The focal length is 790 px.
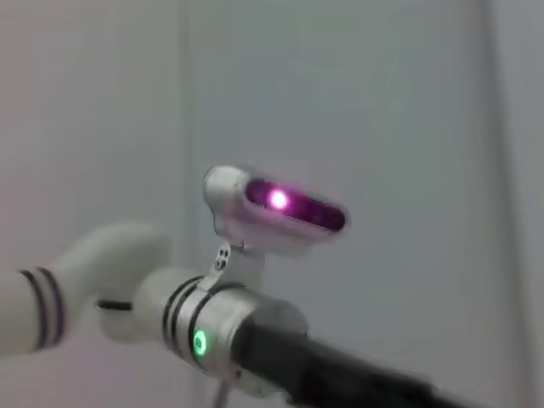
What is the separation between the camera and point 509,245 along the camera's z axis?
880mm

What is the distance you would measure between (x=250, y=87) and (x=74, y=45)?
19.4 cm

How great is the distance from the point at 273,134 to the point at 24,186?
0.268 metres

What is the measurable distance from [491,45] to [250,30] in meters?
0.277

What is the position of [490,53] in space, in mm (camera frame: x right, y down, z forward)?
(251, -173, 908)

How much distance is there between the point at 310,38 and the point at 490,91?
0.215 metres

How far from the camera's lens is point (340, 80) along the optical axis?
0.902m

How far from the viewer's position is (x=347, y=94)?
0.901 metres

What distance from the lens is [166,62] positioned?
876 mm

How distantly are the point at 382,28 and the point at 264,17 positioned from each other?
5.42 inches

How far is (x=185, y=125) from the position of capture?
870mm

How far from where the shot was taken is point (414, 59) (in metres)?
0.912

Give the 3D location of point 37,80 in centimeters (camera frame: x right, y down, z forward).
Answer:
(-24.7, -13.0, 84.9)

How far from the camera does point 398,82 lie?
2.981ft

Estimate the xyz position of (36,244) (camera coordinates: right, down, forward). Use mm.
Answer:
(-240, 41, 826)

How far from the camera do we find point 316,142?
891 mm

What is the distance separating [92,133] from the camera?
85.2cm

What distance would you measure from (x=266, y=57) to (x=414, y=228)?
0.835ft
